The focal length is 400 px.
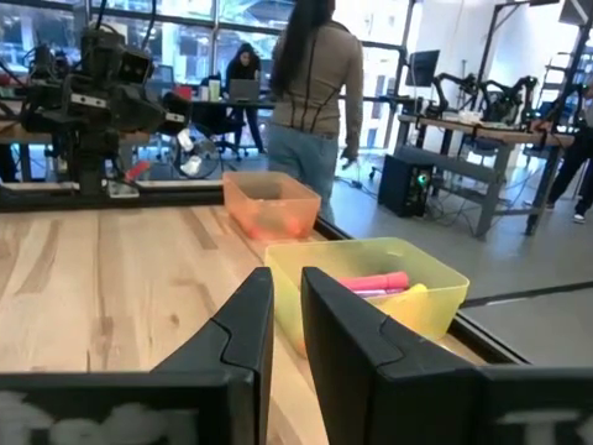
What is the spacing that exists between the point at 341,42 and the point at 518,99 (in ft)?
7.881

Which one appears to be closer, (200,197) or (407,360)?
(407,360)

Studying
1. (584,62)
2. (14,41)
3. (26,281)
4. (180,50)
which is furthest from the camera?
(180,50)

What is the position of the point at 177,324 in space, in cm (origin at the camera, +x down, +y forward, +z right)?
(10.2, 39.5, -12.0)

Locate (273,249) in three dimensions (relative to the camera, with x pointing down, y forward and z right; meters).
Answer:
(0.029, 0.439, -0.026)

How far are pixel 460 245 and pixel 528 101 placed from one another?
140.0 centimetres

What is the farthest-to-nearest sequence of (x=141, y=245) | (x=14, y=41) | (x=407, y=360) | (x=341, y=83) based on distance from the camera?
(x=14, y=41), (x=341, y=83), (x=141, y=245), (x=407, y=360)

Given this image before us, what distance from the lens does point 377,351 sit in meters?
0.065

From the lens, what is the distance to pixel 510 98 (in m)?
3.556

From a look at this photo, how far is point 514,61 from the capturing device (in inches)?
158.68

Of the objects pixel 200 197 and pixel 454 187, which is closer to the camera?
pixel 200 197

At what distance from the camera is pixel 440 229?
3.389 metres

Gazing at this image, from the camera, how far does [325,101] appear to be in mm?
1895

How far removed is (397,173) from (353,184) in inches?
33.18

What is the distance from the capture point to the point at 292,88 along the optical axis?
1887 mm

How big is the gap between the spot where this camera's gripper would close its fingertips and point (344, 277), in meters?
0.391

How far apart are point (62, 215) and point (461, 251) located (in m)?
2.807

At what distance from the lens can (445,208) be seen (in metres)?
3.665

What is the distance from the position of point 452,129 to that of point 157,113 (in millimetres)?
3119

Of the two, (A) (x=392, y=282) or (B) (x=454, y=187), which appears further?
(B) (x=454, y=187)

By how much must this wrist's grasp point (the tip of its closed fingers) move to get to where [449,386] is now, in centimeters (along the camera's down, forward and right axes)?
(0.0, -6.5, 1.7)

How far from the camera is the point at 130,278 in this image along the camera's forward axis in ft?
1.535

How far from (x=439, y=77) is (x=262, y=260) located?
377.8 centimetres

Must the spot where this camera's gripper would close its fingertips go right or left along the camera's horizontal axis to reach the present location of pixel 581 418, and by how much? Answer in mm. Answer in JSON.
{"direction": "right", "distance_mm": 26}

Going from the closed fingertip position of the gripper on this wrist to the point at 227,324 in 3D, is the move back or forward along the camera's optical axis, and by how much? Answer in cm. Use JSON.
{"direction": "back", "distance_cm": 3.8}

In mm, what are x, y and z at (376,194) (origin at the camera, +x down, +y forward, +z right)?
(-280, 4155, 786)

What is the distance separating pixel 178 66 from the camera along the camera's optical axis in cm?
451.8
